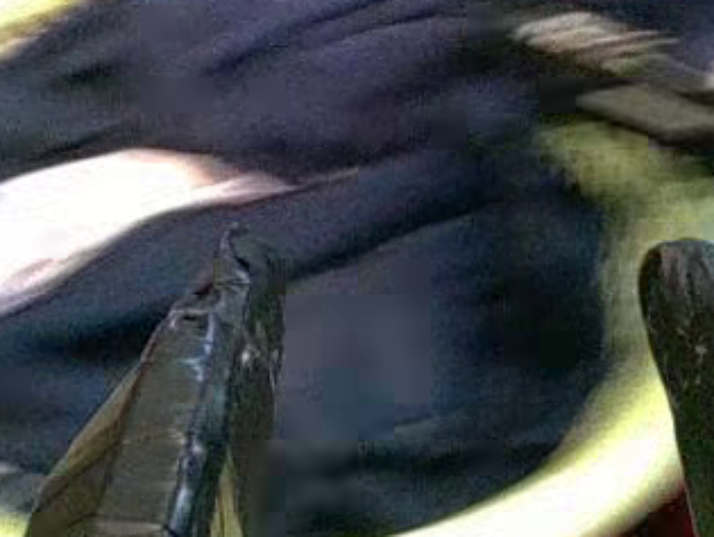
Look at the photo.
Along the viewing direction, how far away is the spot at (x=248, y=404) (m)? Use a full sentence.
In camera coordinates, the spot at (x=248, y=404) has a depth of 0.088 m.
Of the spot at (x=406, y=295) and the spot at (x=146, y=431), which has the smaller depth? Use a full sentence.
Between the spot at (x=146, y=431) and the spot at (x=406, y=295), the nearer to the camera turns out to be the spot at (x=146, y=431).
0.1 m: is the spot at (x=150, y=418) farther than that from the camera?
No.
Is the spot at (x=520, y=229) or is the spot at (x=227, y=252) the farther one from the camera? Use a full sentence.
Depth comparison of the spot at (x=520, y=229) and the spot at (x=227, y=252): the farther is the spot at (x=520, y=229).
